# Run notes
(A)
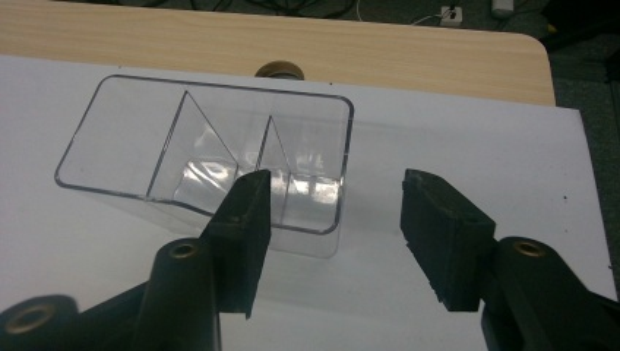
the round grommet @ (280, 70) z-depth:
31.8 cm
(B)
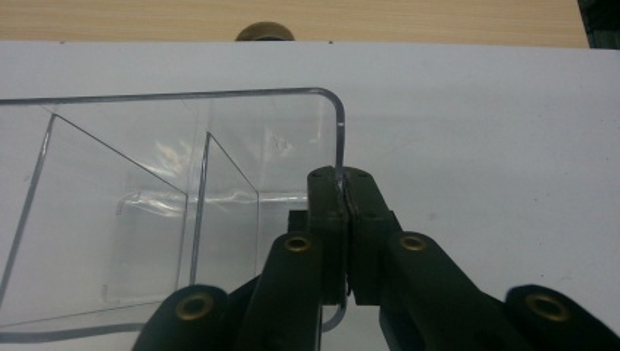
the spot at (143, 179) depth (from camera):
20.0 cm
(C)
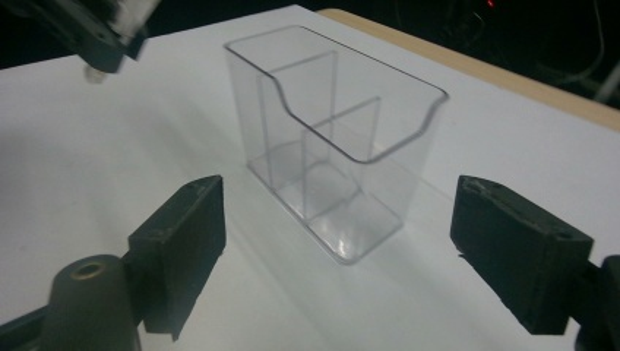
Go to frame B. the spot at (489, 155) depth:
19.2 cm
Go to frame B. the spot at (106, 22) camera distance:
27.0 cm
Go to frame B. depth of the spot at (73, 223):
19.4 cm
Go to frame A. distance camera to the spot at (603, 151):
82.1 cm
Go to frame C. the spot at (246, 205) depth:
24.2 cm
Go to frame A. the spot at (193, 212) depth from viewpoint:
14.1 cm
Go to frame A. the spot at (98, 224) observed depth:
24.2 cm
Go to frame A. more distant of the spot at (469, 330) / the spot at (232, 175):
The spot at (232, 175)
